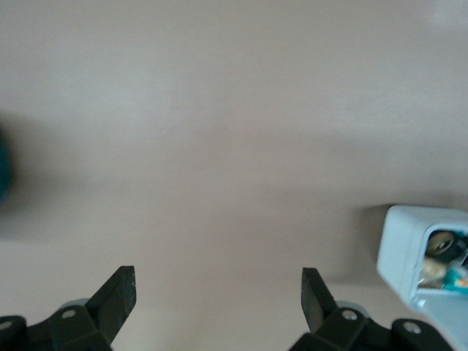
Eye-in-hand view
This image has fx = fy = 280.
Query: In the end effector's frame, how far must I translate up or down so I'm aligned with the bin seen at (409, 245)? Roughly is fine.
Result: Down: 7 centimeters.
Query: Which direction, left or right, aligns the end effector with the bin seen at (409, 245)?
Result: Right.
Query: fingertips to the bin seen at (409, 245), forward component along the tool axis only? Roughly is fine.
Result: Approximately 28 centimeters.
